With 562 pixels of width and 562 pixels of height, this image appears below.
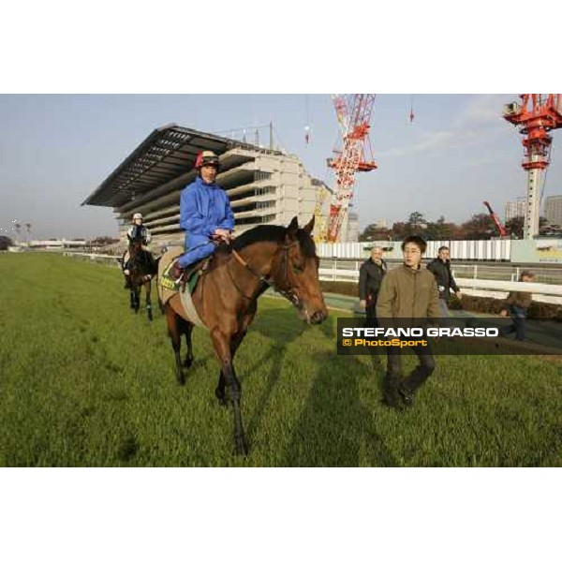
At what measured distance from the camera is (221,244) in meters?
3.69

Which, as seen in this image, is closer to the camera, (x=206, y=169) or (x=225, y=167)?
(x=206, y=169)

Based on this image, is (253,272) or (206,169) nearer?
(253,272)

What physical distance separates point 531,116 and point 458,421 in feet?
86.1

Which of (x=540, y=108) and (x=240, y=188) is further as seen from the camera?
(x=240, y=188)

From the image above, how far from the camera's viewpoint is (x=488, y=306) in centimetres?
904

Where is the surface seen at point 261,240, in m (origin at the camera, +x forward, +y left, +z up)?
(3.14, 0.19, 0.41)

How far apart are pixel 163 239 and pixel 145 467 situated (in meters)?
72.5

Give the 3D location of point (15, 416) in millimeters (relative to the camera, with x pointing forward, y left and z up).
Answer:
(3342, 2836, -1446)

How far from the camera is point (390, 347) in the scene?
3904 millimetres

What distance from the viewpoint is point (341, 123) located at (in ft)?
204

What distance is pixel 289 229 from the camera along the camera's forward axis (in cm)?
286

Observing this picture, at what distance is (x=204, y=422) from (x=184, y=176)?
62.8 m

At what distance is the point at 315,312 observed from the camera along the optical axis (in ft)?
9.02

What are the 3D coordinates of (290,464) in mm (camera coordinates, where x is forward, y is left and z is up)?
(2721, -86, -1592)

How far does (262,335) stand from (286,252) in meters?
4.30

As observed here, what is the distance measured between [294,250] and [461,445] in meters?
2.37

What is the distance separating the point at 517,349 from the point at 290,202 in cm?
5036

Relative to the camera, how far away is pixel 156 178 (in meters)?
66.1

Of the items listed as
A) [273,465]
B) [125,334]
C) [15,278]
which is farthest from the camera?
[15,278]

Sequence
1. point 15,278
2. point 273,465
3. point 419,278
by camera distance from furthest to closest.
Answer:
point 15,278 > point 419,278 > point 273,465

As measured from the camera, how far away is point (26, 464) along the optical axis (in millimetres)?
2691

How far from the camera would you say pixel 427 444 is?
287 centimetres
